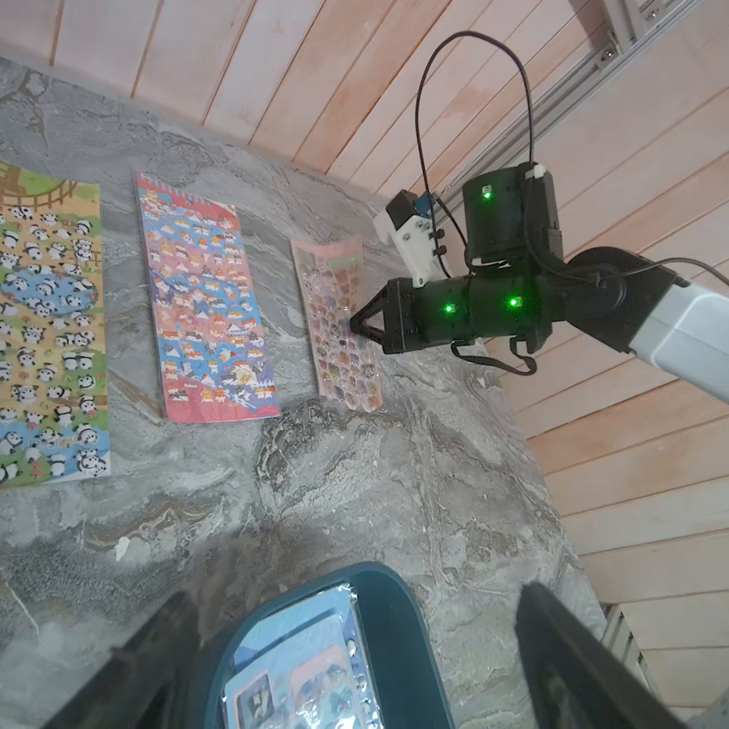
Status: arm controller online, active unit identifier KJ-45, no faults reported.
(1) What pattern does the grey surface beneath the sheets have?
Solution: A veined, marble-like pattern
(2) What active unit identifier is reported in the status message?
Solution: The reported active unit identifier is KJ-45.
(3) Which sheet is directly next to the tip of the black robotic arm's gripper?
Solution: The rightmost of the three sticker sheets is directly next to the gripper's tip.
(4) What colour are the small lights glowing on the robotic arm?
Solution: The small lights on the robotic arm are green.
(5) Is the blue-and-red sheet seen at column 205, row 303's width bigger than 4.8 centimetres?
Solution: Yes
